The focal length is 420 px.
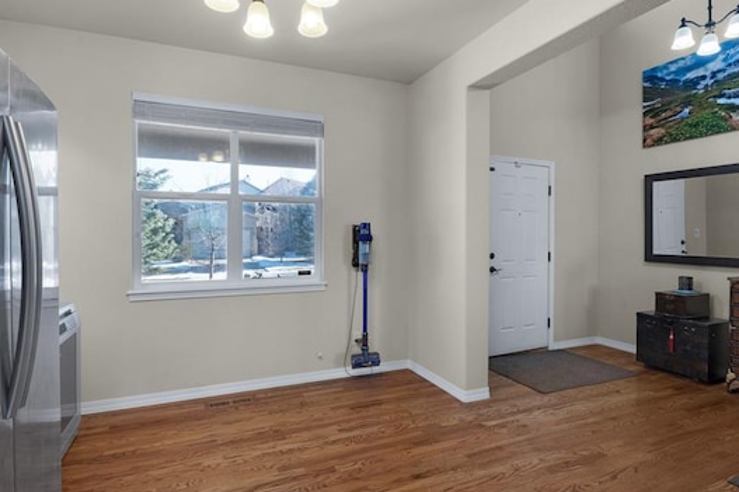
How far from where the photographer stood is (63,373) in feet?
7.67

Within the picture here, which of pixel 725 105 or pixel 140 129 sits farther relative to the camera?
pixel 725 105

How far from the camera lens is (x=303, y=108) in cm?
364

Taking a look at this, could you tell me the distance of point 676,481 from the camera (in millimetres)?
2409

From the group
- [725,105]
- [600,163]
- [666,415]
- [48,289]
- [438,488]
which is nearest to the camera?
[48,289]

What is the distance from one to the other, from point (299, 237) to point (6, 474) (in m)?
2.76

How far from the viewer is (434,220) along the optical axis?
12.3 feet

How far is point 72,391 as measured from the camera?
2530mm

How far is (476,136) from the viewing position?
3345 mm

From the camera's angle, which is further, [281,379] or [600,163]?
[600,163]

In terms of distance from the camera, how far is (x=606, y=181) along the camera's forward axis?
5.17m

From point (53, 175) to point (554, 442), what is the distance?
3065 mm

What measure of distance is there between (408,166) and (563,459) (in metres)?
2.65

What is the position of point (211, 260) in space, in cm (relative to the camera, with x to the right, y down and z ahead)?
(-133, 11, 343)

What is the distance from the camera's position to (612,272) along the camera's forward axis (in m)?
5.14

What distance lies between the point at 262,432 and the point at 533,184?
12.5 ft

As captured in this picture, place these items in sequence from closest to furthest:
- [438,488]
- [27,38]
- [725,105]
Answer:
[438,488], [27,38], [725,105]

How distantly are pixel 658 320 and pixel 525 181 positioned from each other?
185 centimetres

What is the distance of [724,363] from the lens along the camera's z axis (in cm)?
396

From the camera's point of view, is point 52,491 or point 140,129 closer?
point 52,491

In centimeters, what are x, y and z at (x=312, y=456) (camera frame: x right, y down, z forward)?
(-35, 125, 254)

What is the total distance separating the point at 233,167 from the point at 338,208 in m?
0.99

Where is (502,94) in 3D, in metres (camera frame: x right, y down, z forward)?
(1.44, -1.66, 4.61)
